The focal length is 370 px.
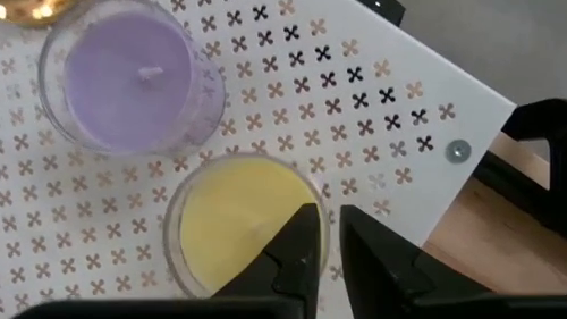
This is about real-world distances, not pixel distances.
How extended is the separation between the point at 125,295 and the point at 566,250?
0.327 meters

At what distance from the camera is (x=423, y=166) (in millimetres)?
149

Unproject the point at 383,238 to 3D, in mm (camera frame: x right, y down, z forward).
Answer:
(22, 17, 79)

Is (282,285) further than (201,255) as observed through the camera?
No

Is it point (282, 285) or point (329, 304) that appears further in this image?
point (329, 304)

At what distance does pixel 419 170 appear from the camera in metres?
0.150

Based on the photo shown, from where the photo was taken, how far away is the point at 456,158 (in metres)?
0.149

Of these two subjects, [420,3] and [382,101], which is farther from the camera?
[420,3]

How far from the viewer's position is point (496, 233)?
296 millimetres

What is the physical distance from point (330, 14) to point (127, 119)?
91mm

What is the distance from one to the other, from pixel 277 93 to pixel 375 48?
0.046 meters

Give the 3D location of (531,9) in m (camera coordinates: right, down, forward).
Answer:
(0.754, -0.455, 1.072)

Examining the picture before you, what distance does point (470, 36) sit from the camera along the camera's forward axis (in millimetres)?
1087

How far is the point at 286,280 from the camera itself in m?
0.062

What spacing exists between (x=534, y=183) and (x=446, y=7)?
0.997 meters

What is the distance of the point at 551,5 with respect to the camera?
106.9 cm

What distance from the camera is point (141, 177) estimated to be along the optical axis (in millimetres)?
159

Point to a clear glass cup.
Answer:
[234,223]
